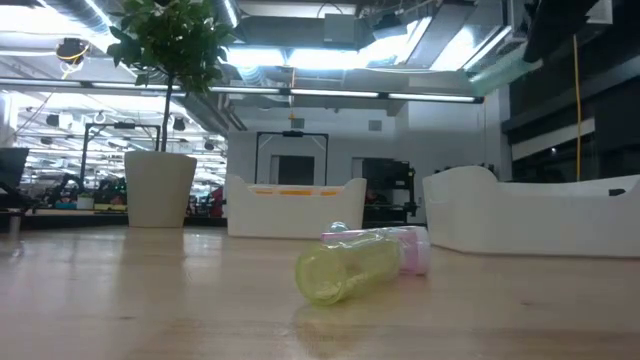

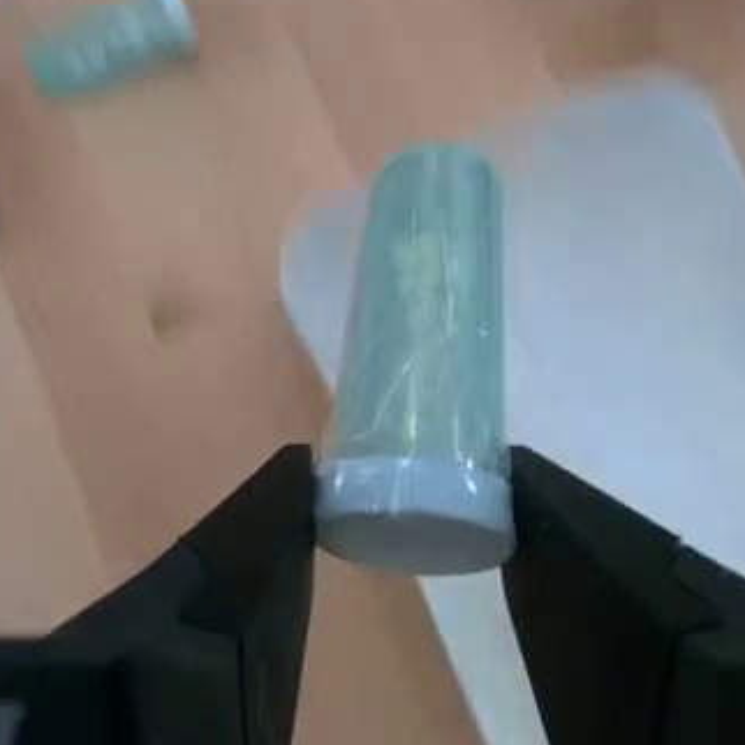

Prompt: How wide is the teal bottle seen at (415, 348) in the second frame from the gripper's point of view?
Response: 2.2 cm or so.

